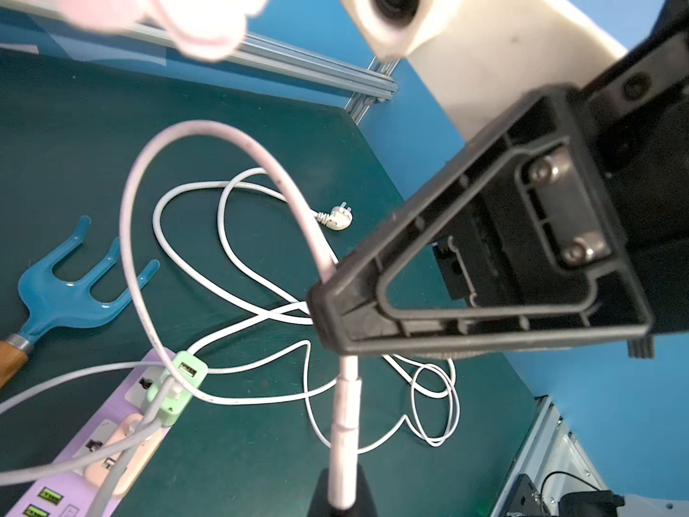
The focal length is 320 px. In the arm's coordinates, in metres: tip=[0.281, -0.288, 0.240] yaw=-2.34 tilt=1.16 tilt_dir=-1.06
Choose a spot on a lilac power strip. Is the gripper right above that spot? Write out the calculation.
Lilac power strip: at (53, 505)
Going straight down, the gripper lands at: (186, 506)
Error right in the picture ≈ -0.082 m
Error up in the picture ≈ -0.001 m
Picture right, in the arm's axes = (cos(yaw), sin(yaw)) = (cos(-2.34), sin(-2.34)) = (-0.696, -0.718)
Picture up, in the arm's axes = (-sin(yaw), cos(yaw)) = (0.718, -0.696)
Move = error right × picture right + error up × picture up = -0.082 × (-0.696, -0.718) + (-0.001) × (0.718, -0.696) = (0.056, 0.060) m
Goal = tip + move = (0.281, -0.288) + (0.056, 0.060) = (0.337, -0.228) m
Length of the move = √(0.056² + 0.060²) = 0.082 m
Lined up (within 0.02 m)? 0.082 ≥ 0.02, so no
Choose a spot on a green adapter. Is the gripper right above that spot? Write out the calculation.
Green adapter: at (172, 405)
Going straight down, the gripper lands at: (186, 506)
Error right in the picture ≈ -0.035 m
Error up in the picture ≈ 0.051 m
Picture right, in the arm's axes = (cos(yaw), sin(yaw)) = (cos(-2.34), sin(-2.34)) = (-0.696, -0.718)
Picture up, in the arm's axes = (-sin(yaw), cos(yaw)) = (0.718, -0.696)
Move = error right × picture right + error up × picture up = -0.035 × (-0.696, -0.718) + 0.051 × (0.718, -0.696) = (0.061, -0.010) m
Goal = tip + move = (0.281, -0.288) + (0.061, -0.010) = (0.342, -0.298) m
Length of the move = √(0.061² + (-0.010)²) = 0.062 m
Lined up (within 0.02 m)? 0.062 ≥ 0.02, so no
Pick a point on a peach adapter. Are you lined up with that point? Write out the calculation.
Peach adapter: at (140, 459)
Going straight down, the gripper lands at: (186, 506)
Error right in the picture ≈ -0.044 m
Error up in the picture ≈ 0.023 m
Picture right, in the arm's axes = (cos(yaw), sin(yaw)) = (cos(-2.34), sin(-2.34)) = (-0.696, -0.718)
Picture up, in the arm's axes = (-sin(yaw), cos(yaw)) = (0.718, -0.696)
Move = error right × picture right + error up × picture up = -0.044 × (-0.696, -0.718) + 0.023 × (0.718, -0.696) = (0.047, 0.016) m
Goal = tip + move = (0.281, -0.288) + (0.047, 0.016) = (0.328, -0.272) m
Length of the move = √(0.047² + 0.016²) = 0.050 m
Lined up (within 0.02 m)? 0.050 ≥ 0.02, so no
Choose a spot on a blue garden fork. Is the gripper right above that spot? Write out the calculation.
Blue garden fork: at (57, 297)
Going straight down, the gripper lands at: (186, 506)
Error right in the picture ≈ -0.134 m
Error up in the picture ≈ 0.131 m
Picture right, in the arm's axes = (cos(yaw), sin(yaw)) = (cos(-2.34), sin(-2.34)) = (-0.696, -0.718)
Picture up, in the arm's axes = (-sin(yaw), cos(yaw)) = (0.718, -0.696)
Move = error right × picture right + error up × picture up = -0.134 × (-0.696, -0.718) + 0.131 × (0.718, -0.696) = (0.187, 0.005) m
Goal = tip + move = (0.281, -0.288) + (0.187, 0.005) = (0.468, -0.283) m
Length of the move = √(0.187² + 0.005²) = 0.187 m
Lined up (within 0.02 m)? 0.187 ≥ 0.02, so no
